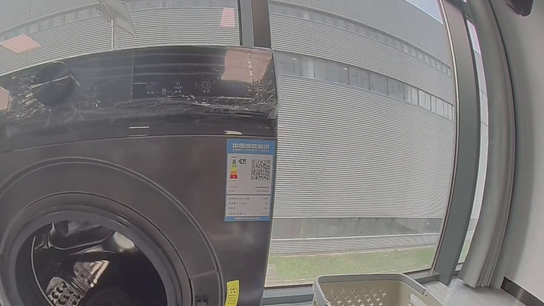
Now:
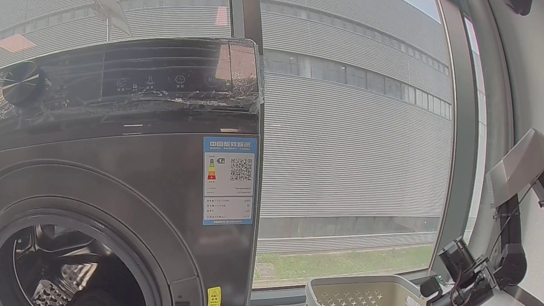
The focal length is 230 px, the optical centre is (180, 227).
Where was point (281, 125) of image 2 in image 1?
[285, 125]
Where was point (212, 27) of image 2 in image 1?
[217, 28]
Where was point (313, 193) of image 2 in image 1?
[319, 193]
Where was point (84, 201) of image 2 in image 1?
[110, 198]
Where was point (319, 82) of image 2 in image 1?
[325, 85]
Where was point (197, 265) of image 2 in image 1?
[218, 260]
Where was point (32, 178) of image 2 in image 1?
[58, 175]
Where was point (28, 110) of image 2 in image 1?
[57, 109]
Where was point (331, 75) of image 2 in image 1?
[337, 79]
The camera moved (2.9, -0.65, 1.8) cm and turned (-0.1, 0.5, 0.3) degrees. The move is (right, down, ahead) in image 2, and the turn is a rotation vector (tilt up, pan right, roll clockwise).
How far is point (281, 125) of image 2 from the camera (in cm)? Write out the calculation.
In image 1: (285, 125)
Lens distortion: too large to triangulate
Depth ≈ 80.7 cm
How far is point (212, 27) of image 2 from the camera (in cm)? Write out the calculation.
In image 1: (217, 28)
Lens distortion: too large to triangulate
Depth ≈ 70.6 cm
